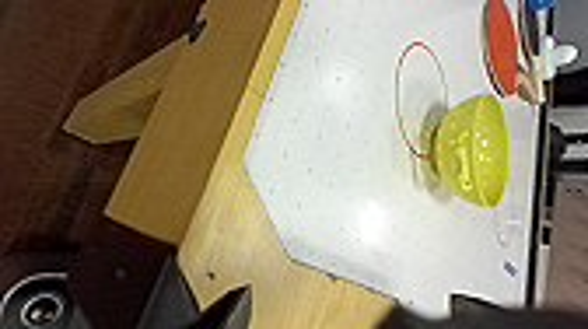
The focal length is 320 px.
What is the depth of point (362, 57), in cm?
27.2
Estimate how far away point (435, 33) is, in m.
0.37
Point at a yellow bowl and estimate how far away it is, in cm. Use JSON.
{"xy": [470, 155], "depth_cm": 29.2}
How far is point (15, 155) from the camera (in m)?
0.71
